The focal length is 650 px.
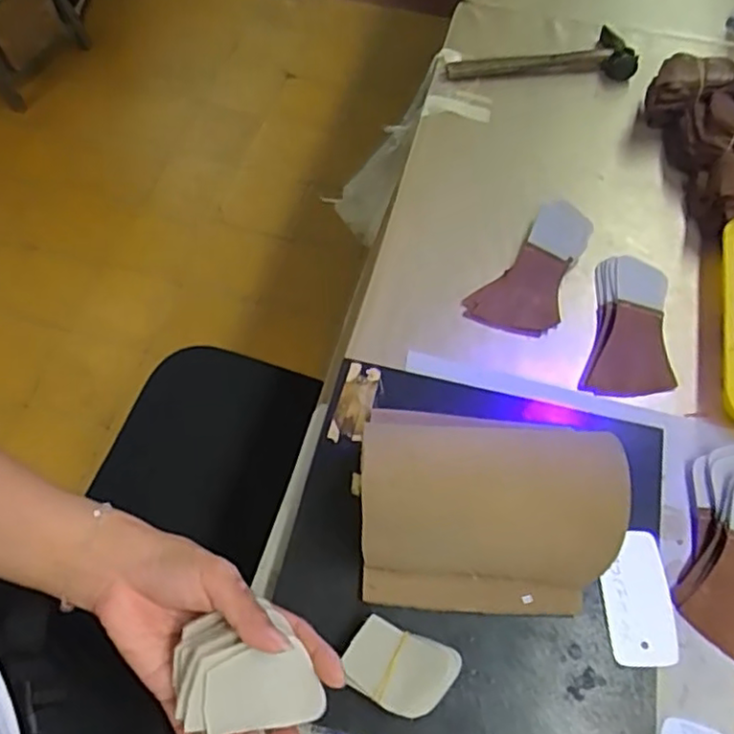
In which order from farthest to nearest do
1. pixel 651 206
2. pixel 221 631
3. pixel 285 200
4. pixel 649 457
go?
pixel 285 200
pixel 651 206
pixel 649 457
pixel 221 631

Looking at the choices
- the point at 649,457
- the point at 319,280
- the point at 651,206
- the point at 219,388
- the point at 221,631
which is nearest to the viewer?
the point at 221,631

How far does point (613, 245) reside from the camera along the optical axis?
0.723 m

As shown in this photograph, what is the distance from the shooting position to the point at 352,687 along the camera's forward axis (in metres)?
0.482

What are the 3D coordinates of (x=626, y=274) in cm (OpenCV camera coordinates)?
(27.2, -9.7, 68.4)

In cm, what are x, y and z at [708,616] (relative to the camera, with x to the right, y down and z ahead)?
(28.1, 20.5, 53.6)

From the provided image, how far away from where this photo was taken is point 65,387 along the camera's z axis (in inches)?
60.60

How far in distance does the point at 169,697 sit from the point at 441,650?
20.9 centimetres

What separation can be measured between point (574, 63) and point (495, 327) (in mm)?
426

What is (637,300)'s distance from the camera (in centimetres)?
67.1

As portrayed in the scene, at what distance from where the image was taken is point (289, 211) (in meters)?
1.683

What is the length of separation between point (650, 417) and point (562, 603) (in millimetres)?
205

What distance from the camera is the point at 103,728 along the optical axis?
369 mm

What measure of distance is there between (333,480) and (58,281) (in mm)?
1284

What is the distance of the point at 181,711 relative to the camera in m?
0.349

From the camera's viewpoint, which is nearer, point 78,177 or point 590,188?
point 590,188

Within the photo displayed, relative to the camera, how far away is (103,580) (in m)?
0.371

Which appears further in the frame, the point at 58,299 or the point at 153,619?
the point at 58,299

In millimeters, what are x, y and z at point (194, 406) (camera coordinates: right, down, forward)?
(-256, 59, 965)

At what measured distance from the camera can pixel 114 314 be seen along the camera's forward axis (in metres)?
1.569

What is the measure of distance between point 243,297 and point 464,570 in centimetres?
116.2

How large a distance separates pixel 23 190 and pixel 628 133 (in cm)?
163.5

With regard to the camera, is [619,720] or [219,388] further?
[219,388]
